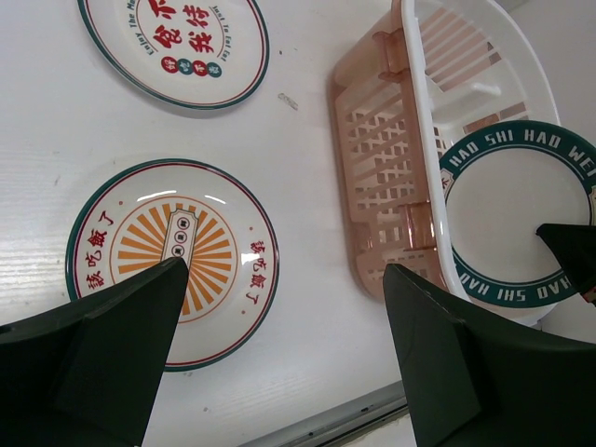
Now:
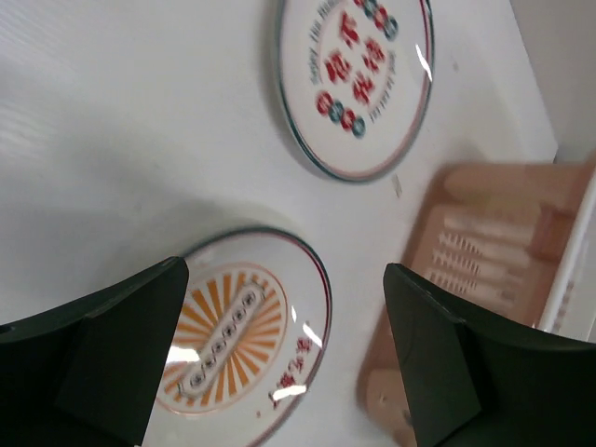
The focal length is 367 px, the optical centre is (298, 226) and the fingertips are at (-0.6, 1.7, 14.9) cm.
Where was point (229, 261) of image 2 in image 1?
[145, 195]
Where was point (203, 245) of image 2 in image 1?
[108, 185]
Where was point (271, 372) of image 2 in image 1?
[239, 276]
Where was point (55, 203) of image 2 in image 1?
out of view
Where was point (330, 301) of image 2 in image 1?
[258, 204]
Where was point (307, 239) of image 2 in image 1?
[207, 162]
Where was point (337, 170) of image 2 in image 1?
[209, 104]
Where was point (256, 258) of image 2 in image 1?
[168, 188]
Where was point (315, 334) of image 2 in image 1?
[262, 235]
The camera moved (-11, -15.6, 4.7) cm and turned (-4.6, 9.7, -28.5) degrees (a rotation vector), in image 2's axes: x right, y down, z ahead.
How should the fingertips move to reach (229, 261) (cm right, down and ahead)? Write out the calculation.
Match in image 1: (145, 195)
Lens distortion: small
Without the rotation = (145, 195) rotated by (4.6, -9.7, 28.5) degrees = (111, 69)
Parallax in y = 69 − 261 = -192 px
Pixels from centre = 69 − 226 = -157 px
Depth = (focal length × move down − pixels from centre × move ahead) / parallax = (367 × (-15.6) − (-157) × 4.7) / (-192) = (-5725.2 − (-737.9)) / (-192) = -4987.3 / (-192) = 26.0 cm
Right of the camera = (x − centre x) × depth / focal length = (229 − 298) × 26.0 / 367 = -4.9 cm
Down from the camera = (y − centre y) × depth / focal length = (261 − 226) × 26.0 / 367 = 2.5 cm
From the fingertips = (right, down, depth) − fingertips = (-4.9, 2.5, 26.0) − (-0.6, 1.7, 14.9) = (-4.3, 0.8, 11.1) cm
Between the fingers? no
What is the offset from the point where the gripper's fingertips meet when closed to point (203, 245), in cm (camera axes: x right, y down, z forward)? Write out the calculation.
Match in image 1: (108, 185)
Lens distortion: small
Without the rotation = (108, 185) rotated by (4.6, -9.7, 28.5) degrees = (76, 36)
Parallax in y = 36 − 245 = -209 px
Pixels from centre = 36 − 226 = -190 px
Depth = (focal length × move down − pixels from centre × move ahead) / parallax = (367 × (-15.6) − (-190) × 4.7) / (-209) = (-5725.2 − (-893)) / (-209) = -4832.2 / (-209) = 23.1 cm
Right of the camera = (x − centre x) × depth / focal length = (203 − 298) × 23.1 / 367 = -6.0 cm
Down from the camera = (y − centre y) × depth / focal length = (245 − 226) × 23.1 / 367 = 1.2 cm
From the fingertips = (right, down, depth) − fingertips = (-6.0, 1.2, 23.1) − (-0.6, 1.7, 14.9) = (-5.4, -0.5, 8.2) cm
Between the fingers? no
